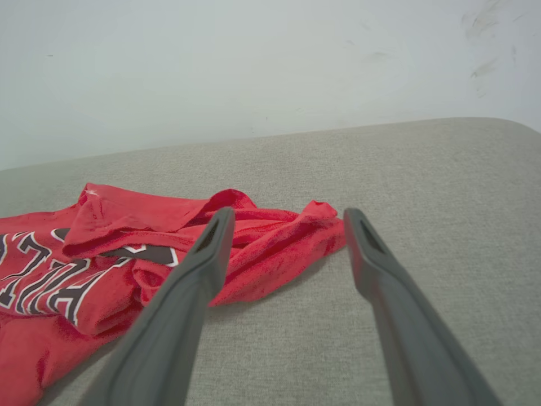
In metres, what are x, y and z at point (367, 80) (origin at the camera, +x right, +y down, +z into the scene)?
(0.194, -0.246, 0.535)

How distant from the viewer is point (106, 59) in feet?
1.835

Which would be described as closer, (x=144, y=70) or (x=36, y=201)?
(x=36, y=201)

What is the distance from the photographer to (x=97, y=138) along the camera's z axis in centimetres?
68.0

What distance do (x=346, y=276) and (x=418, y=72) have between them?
48.9 cm

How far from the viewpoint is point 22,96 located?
62.7cm

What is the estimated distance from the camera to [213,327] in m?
0.208

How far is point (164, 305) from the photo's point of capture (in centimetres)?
7.1

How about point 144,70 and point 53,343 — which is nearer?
point 53,343

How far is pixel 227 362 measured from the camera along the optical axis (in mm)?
190

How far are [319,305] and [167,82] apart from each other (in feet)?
1.821

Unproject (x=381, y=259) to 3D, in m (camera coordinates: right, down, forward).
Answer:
(0.033, 0.017, 0.081)

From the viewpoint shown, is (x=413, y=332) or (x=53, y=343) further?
(x=53, y=343)

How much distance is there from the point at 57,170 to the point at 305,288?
0.488m

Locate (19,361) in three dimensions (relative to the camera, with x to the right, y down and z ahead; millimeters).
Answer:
(-179, 113, 197)

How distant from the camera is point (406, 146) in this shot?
35.6cm

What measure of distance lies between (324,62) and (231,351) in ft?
1.695

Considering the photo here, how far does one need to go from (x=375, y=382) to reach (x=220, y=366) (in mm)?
101

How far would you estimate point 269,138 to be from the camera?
1.477 feet

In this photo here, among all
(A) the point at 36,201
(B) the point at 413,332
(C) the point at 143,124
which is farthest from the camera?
(C) the point at 143,124

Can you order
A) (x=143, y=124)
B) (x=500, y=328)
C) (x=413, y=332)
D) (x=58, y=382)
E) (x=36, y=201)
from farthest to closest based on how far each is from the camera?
1. (x=143, y=124)
2. (x=36, y=201)
3. (x=58, y=382)
4. (x=500, y=328)
5. (x=413, y=332)

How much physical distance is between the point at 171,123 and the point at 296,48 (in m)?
0.320

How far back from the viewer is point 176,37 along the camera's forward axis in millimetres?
521
